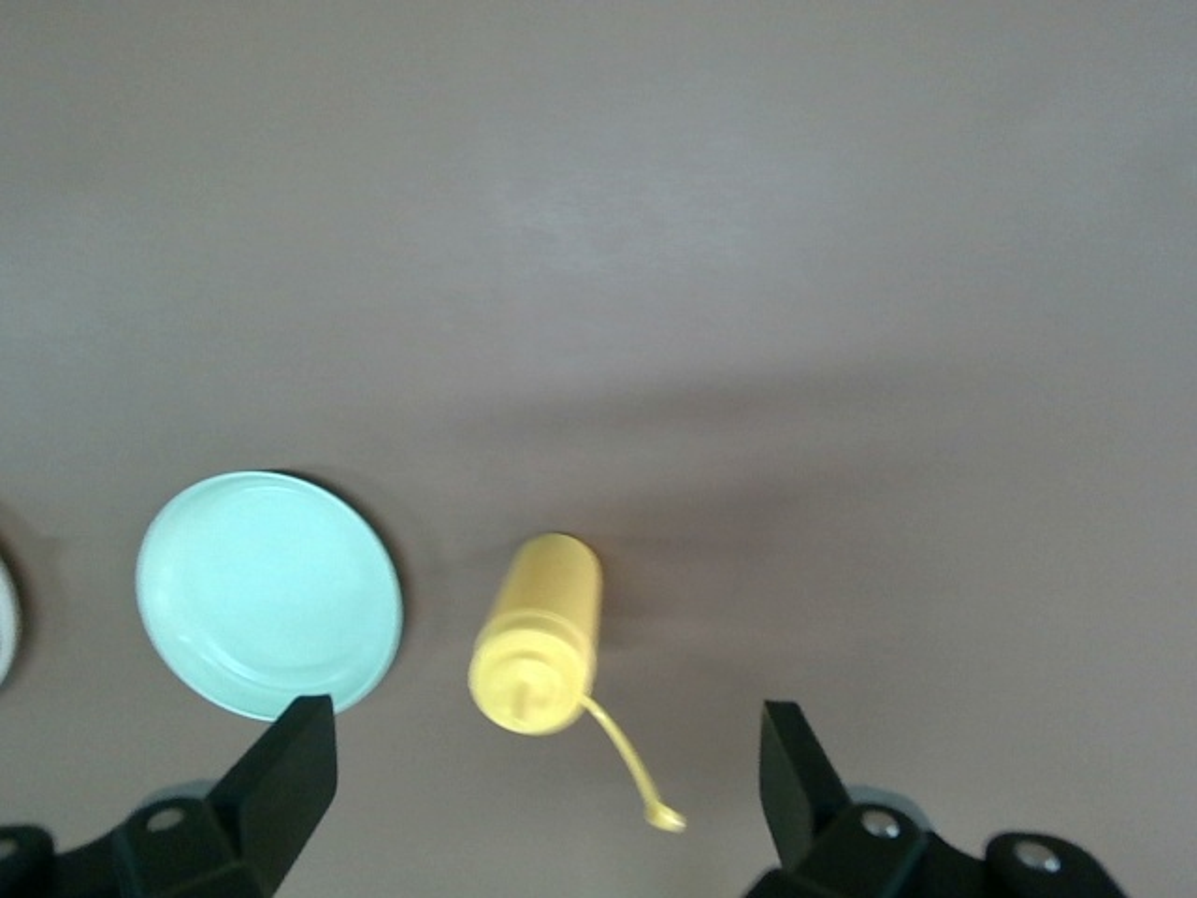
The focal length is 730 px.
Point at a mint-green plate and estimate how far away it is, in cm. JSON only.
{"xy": [268, 584], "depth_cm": 55.1}
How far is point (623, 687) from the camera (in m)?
0.559
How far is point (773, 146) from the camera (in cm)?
46.9
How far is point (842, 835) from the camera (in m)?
0.102
